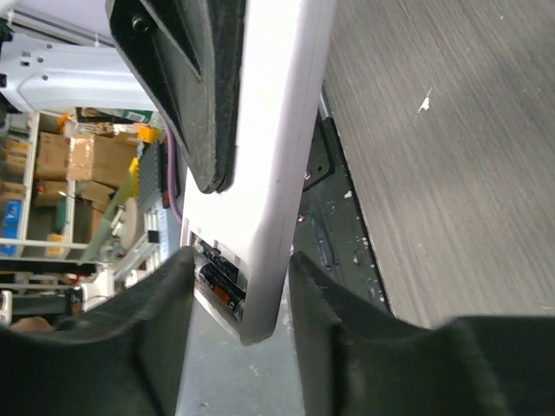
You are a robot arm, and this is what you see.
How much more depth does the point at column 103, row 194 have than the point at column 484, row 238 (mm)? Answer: 2614 millimeters.
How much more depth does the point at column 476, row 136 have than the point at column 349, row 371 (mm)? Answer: 247 millimeters.
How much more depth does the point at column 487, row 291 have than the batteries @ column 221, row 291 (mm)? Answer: 161 millimeters.
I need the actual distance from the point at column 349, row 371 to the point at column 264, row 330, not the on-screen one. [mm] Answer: 61 millimeters.
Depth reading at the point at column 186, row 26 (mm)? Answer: 121 millimeters.
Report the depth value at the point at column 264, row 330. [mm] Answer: 126 millimeters.
